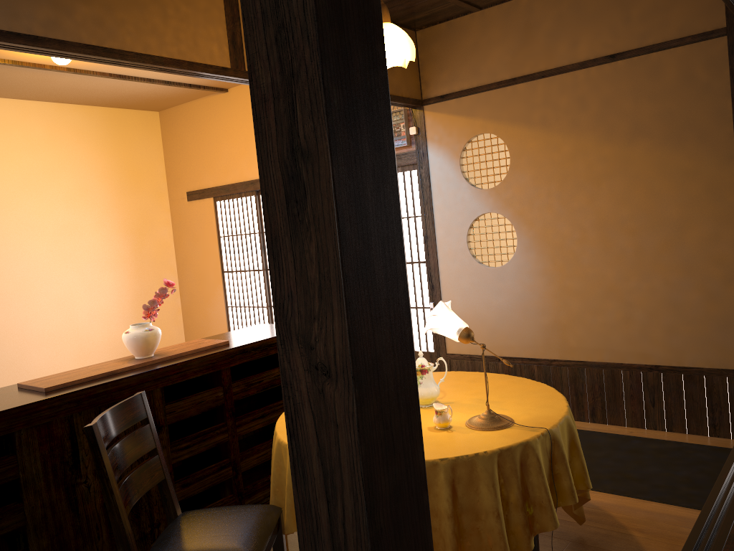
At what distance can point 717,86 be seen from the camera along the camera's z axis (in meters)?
3.80

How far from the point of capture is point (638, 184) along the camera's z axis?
13.6 feet

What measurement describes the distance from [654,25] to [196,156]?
15.5 ft

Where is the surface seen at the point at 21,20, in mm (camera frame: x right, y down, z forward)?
(-1461, -999, 2684)

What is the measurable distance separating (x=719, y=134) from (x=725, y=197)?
38 centimetres

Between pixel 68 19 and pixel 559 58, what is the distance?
3.08 metres

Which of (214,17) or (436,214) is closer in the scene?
(214,17)

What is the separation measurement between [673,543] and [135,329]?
106 inches

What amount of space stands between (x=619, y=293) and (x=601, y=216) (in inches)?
21.1

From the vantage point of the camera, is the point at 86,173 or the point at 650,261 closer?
the point at 650,261

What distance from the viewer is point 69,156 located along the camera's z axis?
21.1ft

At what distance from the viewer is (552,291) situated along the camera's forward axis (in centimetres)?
457

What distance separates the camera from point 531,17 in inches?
176

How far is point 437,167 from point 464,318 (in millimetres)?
1215

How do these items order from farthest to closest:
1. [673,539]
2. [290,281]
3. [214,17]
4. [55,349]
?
[55,349]
[214,17]
[673,539]
[290,281]

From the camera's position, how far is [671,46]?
393 centimetres

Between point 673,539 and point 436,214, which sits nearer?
point 673,539

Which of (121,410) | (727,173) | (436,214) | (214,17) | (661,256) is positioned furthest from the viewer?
(436,214)

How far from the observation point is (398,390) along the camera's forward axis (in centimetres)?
69

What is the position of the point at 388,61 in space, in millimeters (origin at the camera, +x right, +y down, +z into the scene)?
(97, -868, 2819)

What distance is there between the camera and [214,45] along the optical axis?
348 centimetres

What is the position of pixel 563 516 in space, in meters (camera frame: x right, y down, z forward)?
(0.98, 1.30, 3.17)

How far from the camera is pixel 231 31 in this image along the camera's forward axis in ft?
11.7
